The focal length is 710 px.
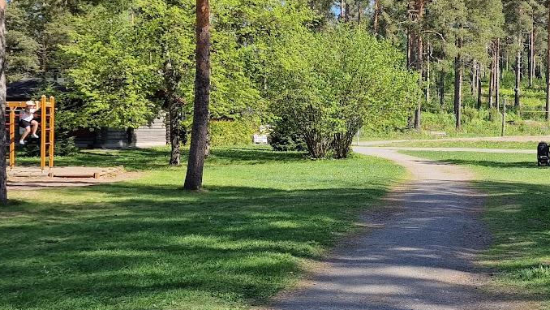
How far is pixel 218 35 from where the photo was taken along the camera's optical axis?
28.5m

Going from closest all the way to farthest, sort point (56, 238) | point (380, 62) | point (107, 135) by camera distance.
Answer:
1. point (56, 238)
2. point (380, 62)
3. point (107, 135)

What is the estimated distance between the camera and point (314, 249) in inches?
420

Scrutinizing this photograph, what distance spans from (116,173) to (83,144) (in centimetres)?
1752

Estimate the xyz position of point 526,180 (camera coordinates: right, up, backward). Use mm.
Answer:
(8070, -837, -21928)

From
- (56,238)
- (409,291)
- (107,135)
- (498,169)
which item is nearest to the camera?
(409,291)

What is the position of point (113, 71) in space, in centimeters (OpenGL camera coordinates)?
(-620, 332, -2894)

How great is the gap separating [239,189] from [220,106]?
28.7 ft

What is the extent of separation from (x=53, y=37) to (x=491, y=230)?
32524 millimetres

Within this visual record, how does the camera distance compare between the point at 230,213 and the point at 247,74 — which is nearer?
the point at 230,213

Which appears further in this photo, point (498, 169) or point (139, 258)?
point (498, 169)

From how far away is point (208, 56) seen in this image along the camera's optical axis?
19522mm

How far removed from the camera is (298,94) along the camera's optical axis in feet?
101

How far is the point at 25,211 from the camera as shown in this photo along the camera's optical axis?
52.1ft

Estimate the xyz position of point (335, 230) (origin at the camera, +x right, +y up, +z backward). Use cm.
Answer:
(108, -132, -1244)

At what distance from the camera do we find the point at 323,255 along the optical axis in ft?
34.2

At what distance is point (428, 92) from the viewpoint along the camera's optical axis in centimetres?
7366

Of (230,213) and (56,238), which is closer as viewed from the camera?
(56,238)

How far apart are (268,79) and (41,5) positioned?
9.38 metres

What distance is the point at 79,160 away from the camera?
3145 centimetres

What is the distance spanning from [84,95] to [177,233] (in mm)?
18332

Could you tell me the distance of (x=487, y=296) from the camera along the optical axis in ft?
25.6

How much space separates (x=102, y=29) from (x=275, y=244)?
829 inches
